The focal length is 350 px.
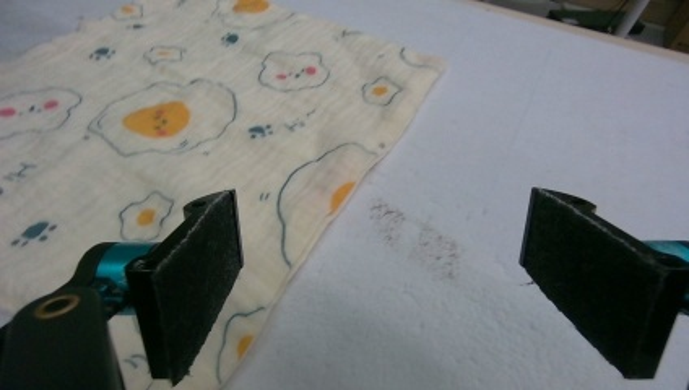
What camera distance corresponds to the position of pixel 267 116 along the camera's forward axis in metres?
0.23

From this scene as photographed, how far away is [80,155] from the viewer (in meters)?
0.20

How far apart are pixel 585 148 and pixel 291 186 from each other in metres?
0.18

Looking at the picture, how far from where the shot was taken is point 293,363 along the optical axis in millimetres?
131

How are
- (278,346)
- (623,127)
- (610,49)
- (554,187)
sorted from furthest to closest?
(610,49), (623,127), (554,187), (278,346)

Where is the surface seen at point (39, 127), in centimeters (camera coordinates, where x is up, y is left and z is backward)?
(4.1, 18.4, -21.2)

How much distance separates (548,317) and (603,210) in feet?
0.26

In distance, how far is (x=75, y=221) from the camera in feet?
0.55

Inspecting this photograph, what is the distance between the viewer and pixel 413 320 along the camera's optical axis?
144 millimetres

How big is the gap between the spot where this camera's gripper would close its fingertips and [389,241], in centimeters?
6.0

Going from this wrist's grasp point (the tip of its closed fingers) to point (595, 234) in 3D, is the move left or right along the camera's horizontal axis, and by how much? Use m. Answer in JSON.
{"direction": "right", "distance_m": 0.044}

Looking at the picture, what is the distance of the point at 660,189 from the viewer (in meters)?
0.20

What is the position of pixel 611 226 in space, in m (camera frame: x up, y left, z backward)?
(-0.007, -0.056, -0.073)

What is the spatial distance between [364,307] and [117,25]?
0.32m

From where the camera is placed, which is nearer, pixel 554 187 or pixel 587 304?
pixel 587 304

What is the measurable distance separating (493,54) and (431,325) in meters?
0.24

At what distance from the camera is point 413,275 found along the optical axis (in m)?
0.16

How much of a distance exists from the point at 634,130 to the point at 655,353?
0.23m

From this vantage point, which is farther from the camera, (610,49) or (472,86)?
(610,49)

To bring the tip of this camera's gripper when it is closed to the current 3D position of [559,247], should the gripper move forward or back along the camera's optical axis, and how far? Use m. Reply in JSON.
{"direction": "back", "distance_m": 0.028}

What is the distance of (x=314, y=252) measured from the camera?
0.533 feet

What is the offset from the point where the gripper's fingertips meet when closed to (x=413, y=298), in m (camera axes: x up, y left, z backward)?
(-0.038, -0.021, -0.038)

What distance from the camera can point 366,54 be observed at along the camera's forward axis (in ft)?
0.93

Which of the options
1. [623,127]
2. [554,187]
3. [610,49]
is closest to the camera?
[554,187]

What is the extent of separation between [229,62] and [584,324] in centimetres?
27.1

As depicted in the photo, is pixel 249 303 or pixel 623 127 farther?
pixel 623 127

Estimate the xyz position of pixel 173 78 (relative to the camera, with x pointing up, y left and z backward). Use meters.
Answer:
(0.083, 0.123, -0.252)
